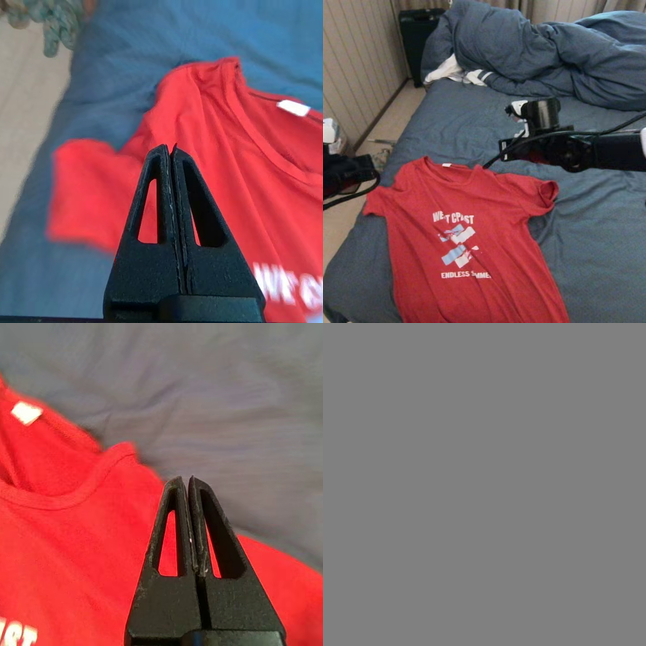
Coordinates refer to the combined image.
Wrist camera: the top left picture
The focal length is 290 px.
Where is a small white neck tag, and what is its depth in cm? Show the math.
Pixel: (293, 108)
Endpoints: (277, 102), (308, 112)
Apparent span = sqrt((308 - 277)^2 + (112 - 102)^2) = 33 px
Real span ≈ 3.5 cm
Distance = focal length * real span / apparent span = 290 * 3.5 / 33 = 30.8 cm
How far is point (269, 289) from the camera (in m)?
0.274
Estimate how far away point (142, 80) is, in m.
0.315
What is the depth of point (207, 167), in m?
0.291
